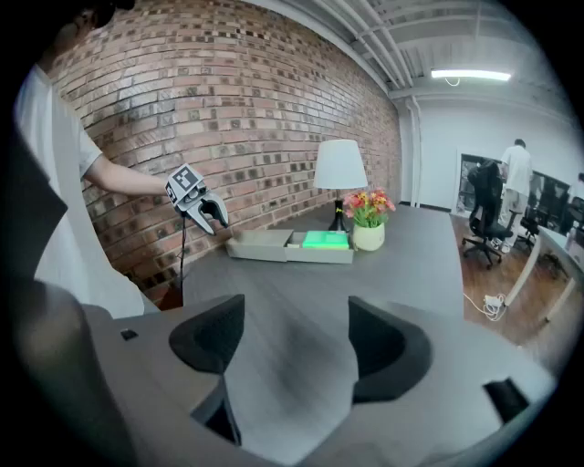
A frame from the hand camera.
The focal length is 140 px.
Along the camera's viewing axis, the box at (265, 243) is 449 millimeters out.
Looking at the spot at (204, 207) and the spot at (280, 233), what sits nearer the lens is the spot at (204, 207).
As far as I can tell, the spot at (371, 263) is 377 millimeters from the camera.
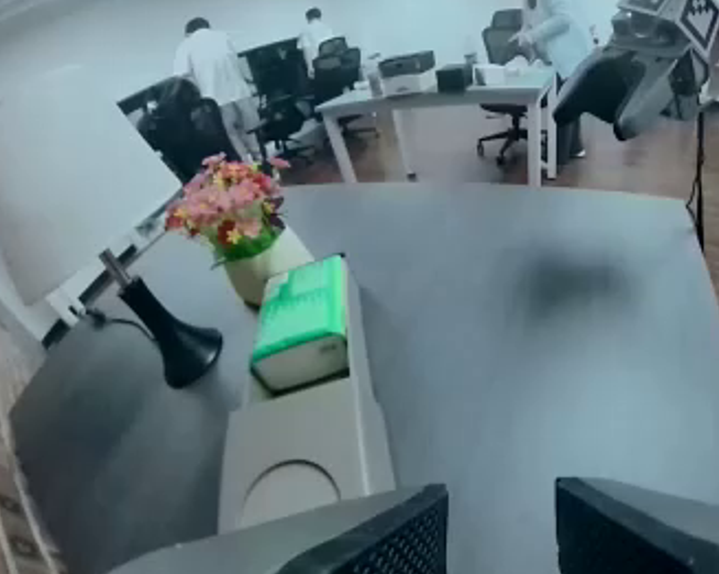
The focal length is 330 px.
Along the camera's viewing axis, the spot at (467, 236) is 474 millimeters out.
Looking at the box at (306, 443) and the green pack at (300, 322), what sits nearer the lens is the box.
As far as I can tell, the spot at (467, 25) is 3445 millimeters from the camera.
